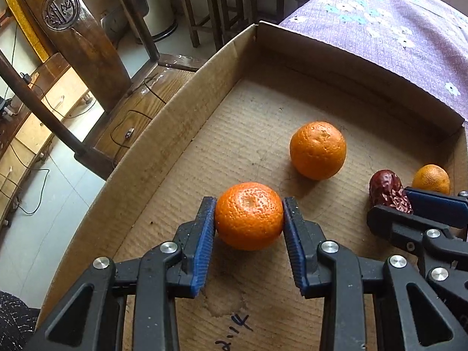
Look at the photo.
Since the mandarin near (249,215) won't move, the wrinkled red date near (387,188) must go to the left in the image to meet it.
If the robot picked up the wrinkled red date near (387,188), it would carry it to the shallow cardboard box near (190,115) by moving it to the left in the frame.
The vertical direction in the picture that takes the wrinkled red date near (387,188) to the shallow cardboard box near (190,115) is up.
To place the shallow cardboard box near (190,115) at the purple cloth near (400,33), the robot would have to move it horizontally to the right in the image.
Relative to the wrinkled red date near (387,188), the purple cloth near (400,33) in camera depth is farther.
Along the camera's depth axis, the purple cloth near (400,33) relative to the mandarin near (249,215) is farther.
